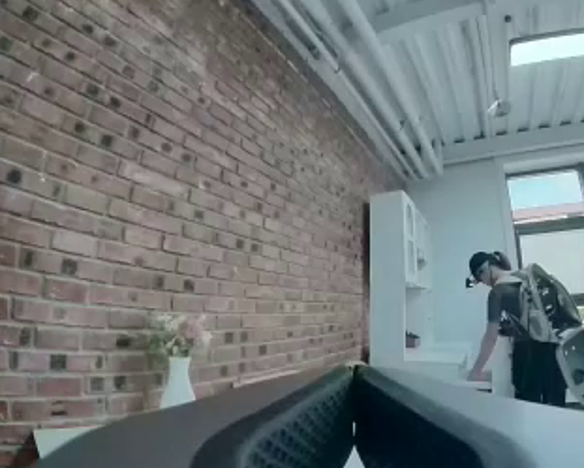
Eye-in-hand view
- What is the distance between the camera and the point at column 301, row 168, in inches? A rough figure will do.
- The depth is 61 inches.
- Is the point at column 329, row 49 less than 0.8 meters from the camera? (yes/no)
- no
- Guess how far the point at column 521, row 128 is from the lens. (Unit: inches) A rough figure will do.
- Maybe 93 inches.
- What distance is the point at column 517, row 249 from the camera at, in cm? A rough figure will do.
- The point at column 517, row 249 sits about 251 centimeters away.
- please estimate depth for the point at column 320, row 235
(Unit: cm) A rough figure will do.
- I'd estimate 163 centimeters.
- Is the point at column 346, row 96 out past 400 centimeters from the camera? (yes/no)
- no
